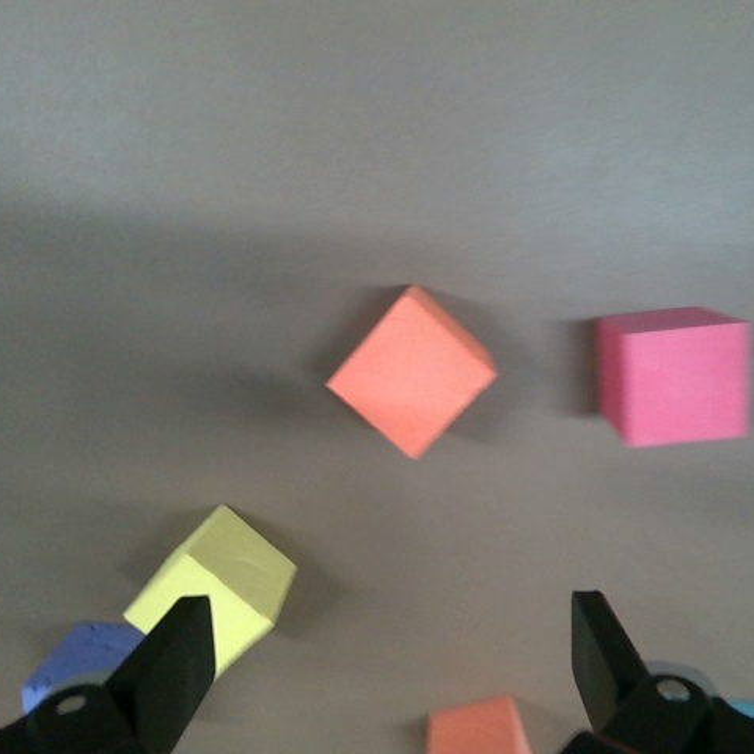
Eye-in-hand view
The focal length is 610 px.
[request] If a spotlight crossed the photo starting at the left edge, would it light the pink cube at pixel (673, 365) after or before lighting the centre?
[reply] after
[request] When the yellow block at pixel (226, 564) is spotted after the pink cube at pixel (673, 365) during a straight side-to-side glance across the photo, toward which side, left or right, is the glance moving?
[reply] left
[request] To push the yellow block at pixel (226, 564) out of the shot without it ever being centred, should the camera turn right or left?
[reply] right
